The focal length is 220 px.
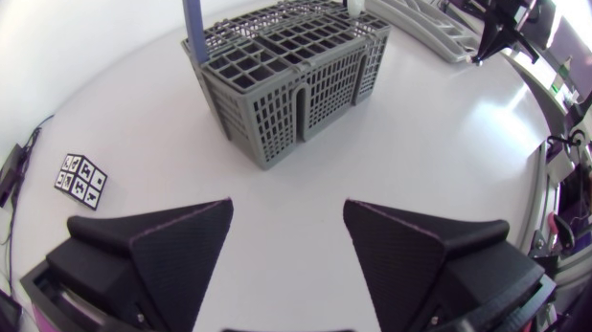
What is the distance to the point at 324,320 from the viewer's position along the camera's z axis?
0.552 feet

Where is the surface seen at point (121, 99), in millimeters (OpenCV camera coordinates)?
(-359, -129, 324)

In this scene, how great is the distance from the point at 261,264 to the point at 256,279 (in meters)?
0.017

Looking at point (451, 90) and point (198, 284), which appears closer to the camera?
point (198, 284)

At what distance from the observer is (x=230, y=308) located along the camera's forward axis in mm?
173

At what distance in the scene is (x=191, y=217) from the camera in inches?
2.71

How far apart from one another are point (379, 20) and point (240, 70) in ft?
0.640

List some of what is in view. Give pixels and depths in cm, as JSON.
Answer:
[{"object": "basket", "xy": [292, 71], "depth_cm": 15.6}]

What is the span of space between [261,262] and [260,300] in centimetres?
4.0

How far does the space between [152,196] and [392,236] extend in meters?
0.267

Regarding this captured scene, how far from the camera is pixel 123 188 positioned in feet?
0.762

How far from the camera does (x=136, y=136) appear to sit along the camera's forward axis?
0.276m

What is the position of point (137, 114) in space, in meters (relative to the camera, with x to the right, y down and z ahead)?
(-0.278, -0.086, 0.300)

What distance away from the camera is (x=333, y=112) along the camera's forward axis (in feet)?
0.854

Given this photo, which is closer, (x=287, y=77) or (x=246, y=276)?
(x=287, y=77)

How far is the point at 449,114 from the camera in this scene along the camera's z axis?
295mm

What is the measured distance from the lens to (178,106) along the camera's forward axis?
0.995 ft

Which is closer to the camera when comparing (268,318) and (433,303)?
(433,303)
